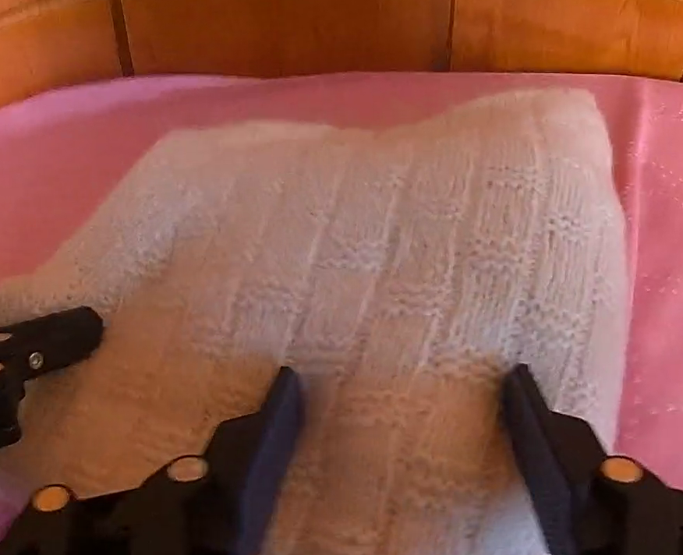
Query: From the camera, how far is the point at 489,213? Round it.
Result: 14 centimetres
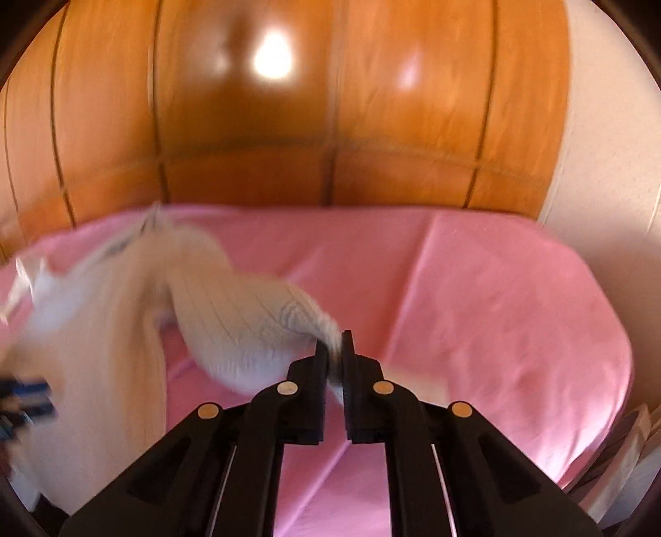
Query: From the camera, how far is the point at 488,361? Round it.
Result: 23 centimetres
